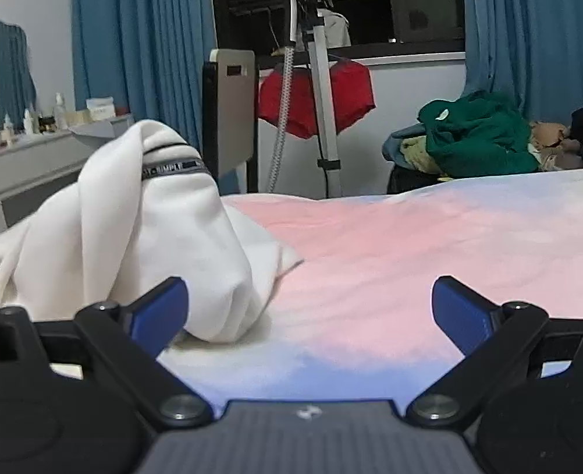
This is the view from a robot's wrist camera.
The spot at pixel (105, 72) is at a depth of 2.0 metres.
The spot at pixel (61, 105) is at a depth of 1.8 metres.
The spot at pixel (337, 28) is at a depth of 2.0 metres.
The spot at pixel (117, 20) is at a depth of 1.9 metres.
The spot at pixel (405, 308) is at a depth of 0.4 metres.
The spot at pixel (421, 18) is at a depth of 1.7 metres.
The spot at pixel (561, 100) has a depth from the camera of 1.5 metres.
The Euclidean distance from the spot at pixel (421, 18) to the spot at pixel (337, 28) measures 0.5 metres.
